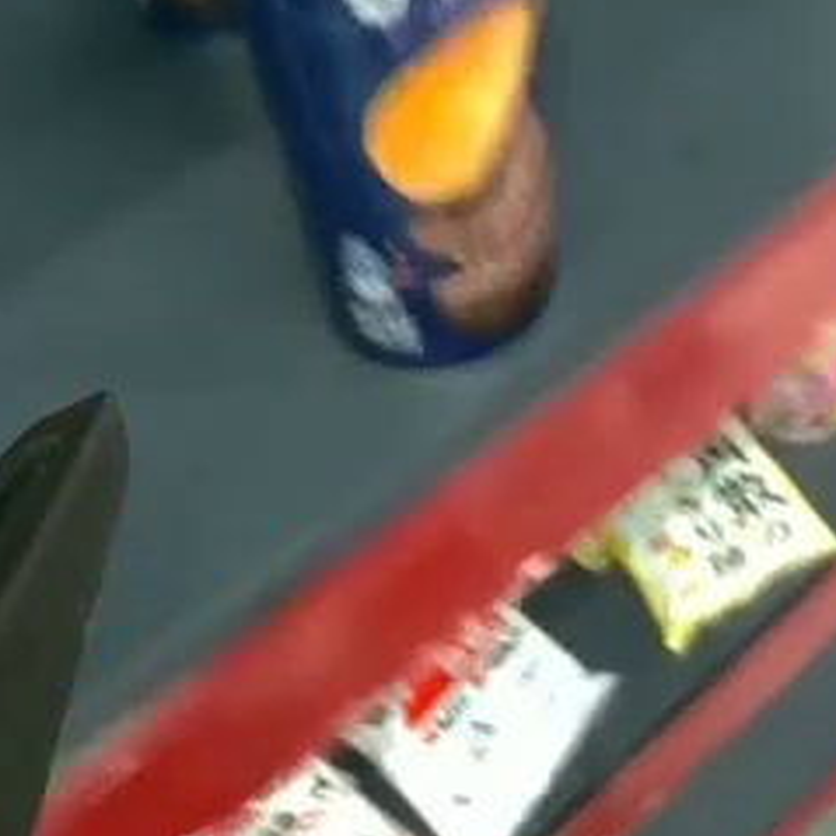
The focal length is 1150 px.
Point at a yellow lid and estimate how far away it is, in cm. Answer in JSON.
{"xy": [442, 110], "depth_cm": 22.9}
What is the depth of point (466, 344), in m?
0.291
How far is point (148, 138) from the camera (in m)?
0.367
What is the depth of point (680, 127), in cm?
34.7
